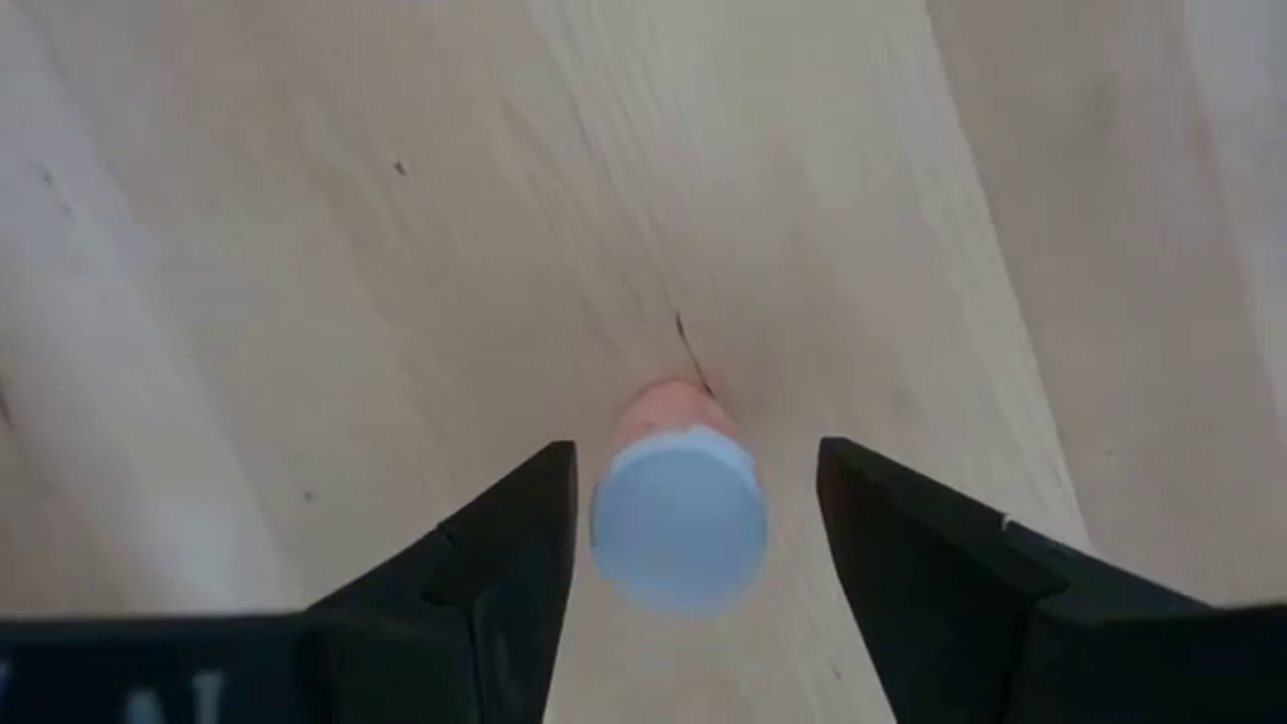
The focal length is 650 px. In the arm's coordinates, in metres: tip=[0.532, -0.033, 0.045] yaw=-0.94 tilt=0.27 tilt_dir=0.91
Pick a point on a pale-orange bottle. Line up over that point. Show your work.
Pale-orange bottle: at (676, 513)
Going straight down, the gripper lands at: (707, 462)
Offset right in the picture ≈ -0.004 m
Offset up in the picture ≈ -0.004 m
Picture right, in the arm's axes = (cos(yaw), sin(yaw)) = (cos(-0.94), sin(-0.94)) = (0.590, -0.808)
Picture up, in the arm's axes = (-sin(yaw), cos(yaw)) = (0.808, 0.590)
Move = offset right * picture right + offset up * picture up = -0.004 * (0.590, -0.808) + (-0.004) * (0.808, 0.590) = (-0.006, 0.001) m
Target = tip + move = (0.532, -0.033) + (-0.006, 0.001) = (0.526, -0.032) m
Distance to move = sqrt((-0.006)^2 + 0.001^2) = 0.006 m
Lined up already (within 0.02 m)? 0.006 < 0.02, so yes
